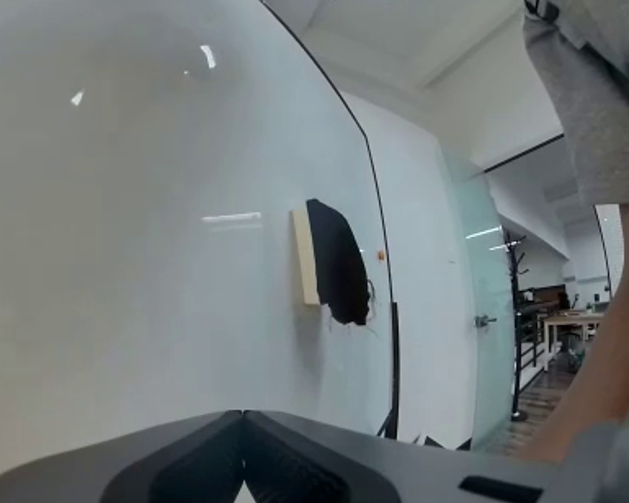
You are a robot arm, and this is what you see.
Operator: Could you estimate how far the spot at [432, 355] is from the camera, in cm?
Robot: The range from the camera to the spot at [432, 355] is 145.3 centimeters.
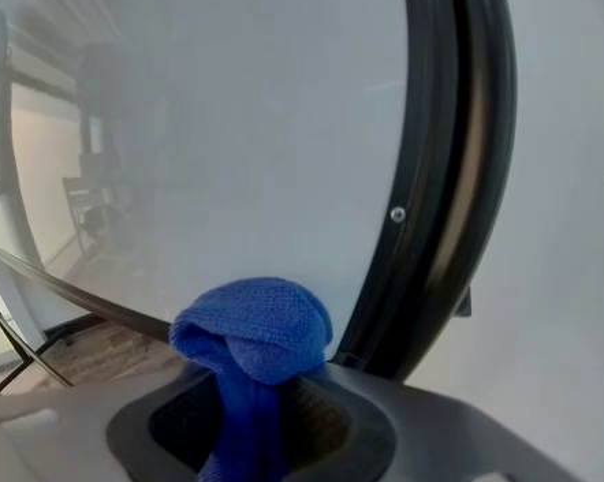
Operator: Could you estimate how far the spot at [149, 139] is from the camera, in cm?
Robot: The range from the camera to the spot at [149, 139] is 8.2 centimeters.
